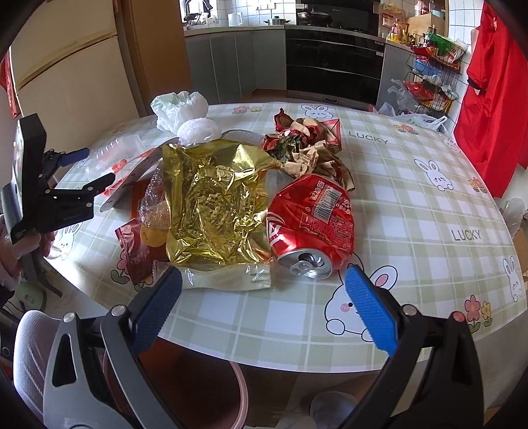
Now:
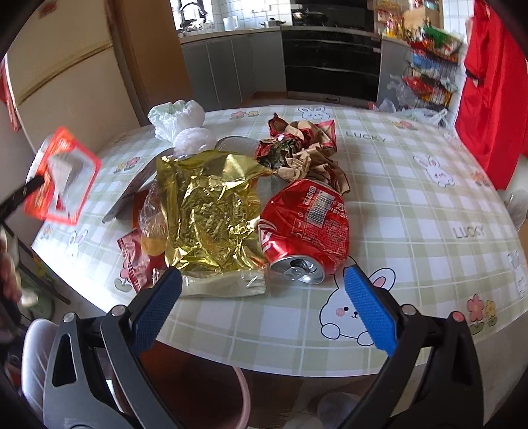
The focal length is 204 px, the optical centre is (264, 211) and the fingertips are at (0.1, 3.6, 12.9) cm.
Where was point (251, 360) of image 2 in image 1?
[255, 356]
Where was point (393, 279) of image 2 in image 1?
[395, 276]
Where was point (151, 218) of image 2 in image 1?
[153, 207]
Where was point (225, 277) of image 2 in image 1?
[229, 270]
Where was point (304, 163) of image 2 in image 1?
[312, 159]
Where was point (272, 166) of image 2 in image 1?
[279, 160]
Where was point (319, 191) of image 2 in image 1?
[327, 186]
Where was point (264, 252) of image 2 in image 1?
[272, 245]
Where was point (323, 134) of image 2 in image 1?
[329, 132]
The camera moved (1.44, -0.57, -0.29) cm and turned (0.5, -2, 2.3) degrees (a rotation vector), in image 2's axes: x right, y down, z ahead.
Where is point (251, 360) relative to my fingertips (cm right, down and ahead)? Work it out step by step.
In image 1: (255, 356)
Lens distortion: too large to triangulate
Depth by eye ≈ 15.0 cm
Right of the camera ≈ -1.2 cm
Down from the camera ≈ 13.7 cm
From the fingertips = (right, down, depth) - fingertips = (-1.2, 13.7, 15.0) - (0.1, 3.6, 12.9) = (-1.3, 10.1, 2.1) cm
Between the fingers? no
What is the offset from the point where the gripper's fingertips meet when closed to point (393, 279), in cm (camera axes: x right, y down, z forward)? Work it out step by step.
In image 1: (395, 276)
Lens distortion: too large to triangulate
Depth by eye ≈ 18.3 cm
Right of the camera ≈ 14.3 cm
Down from the camera ≈ 7.4 cm
From the fingertips = (right, down, depth) - fingertips = (14.3, 7.4, 18.3) - (0.1, 3.6, 12.9) = (14.2, 3.8, 5.4) cm
Between the fingers? no
